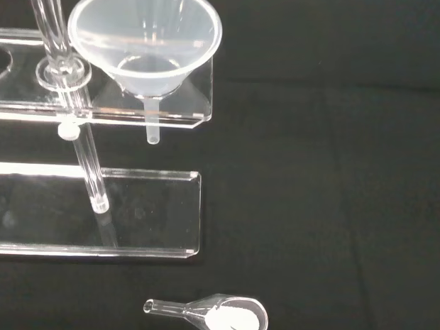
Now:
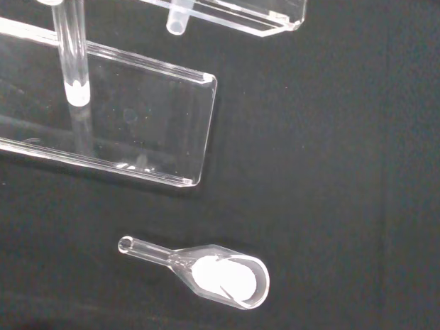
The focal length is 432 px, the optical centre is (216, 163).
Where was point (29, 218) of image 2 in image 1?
[75, 300]
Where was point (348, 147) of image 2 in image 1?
[313, 203]
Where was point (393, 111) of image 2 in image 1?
[344, 170]
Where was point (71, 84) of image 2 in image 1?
[93, 195]
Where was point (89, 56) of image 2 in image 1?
[105, 178]
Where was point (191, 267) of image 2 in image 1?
[202, 315]
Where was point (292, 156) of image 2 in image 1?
[269, 218]
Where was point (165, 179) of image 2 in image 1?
[172, 253]
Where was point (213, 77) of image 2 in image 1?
[197, 173]
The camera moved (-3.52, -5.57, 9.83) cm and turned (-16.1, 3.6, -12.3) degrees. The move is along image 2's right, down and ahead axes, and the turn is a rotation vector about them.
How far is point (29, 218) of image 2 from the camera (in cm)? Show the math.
Match in image 1: (75, 300)
Lens distortion: small
Without the rotation = (75, 300) rotated by (16.1, -3.6, 12.3) degrees = (37, 142)
Disparity in y = 142 - 218 = -76 px
Pixels from centre = 142 - 163 = -21 px
Depth = (focal length * move down - pixels from centre * move ahead) / disparity = (432 * (-5.57) - (-21) * 9.83) / (-76) = (-2406.24 - (-206.43)) / (-76) = -2199.81 / (-76) = 28.9 cm
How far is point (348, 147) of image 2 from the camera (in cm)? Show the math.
Match in image 1: (313, 203)
Lens distortion: small
Without the rotation = (313, 203) rotated by (16.1, -3.6, 12.3) degrees = (288, 99)
Disparity in x = 288 - 348 = -60 px
Pixels from centre = 288 - 216 = 72 px
Depth = (focal length * move right - pixels from centre * move ahead) / disparity = (432 * (-3.52) - 72 * 9.83) / (-60) = (-1520.64 - 707.76) / (-60) = -2228.4 / (-60) = 37.1 cm
